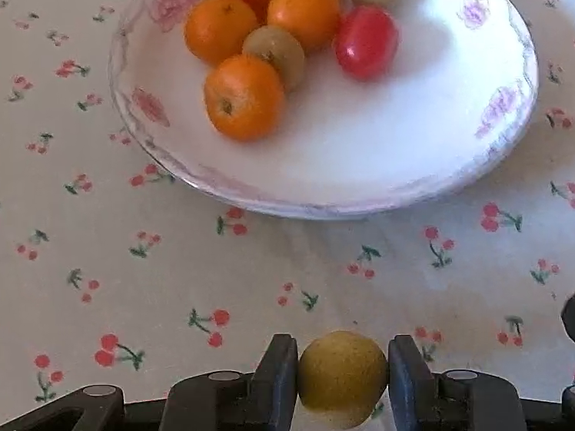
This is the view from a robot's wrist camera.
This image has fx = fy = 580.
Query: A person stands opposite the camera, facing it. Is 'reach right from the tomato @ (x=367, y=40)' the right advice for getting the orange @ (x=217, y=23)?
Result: yes
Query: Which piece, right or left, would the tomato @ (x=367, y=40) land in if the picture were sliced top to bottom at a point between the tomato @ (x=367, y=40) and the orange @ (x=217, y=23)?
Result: right
